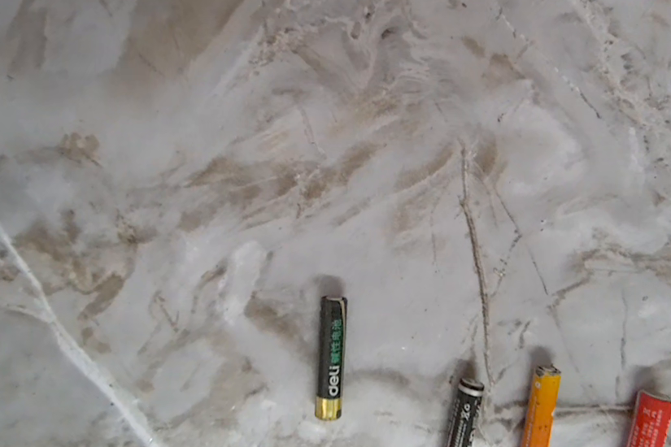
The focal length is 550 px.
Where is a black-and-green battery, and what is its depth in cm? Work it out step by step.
Pixel: (334, 307)
Edges: (328, 420), (334, 297)
Span in the image = sqrt((334 - 328)^2 + (420 - 297)^2) = 123 px
Physical span: about 4.4 cm
Depth = focal length * physical span / span in the image = 550 * 4.4 / 123 = 19.7 cm
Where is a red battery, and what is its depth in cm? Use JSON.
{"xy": [654, 409], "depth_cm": 22.5}
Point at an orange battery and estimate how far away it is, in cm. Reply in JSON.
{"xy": [546, 378], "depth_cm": 21.9}
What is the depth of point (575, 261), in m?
0.227
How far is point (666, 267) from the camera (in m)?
0.232
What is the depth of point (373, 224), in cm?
21.3
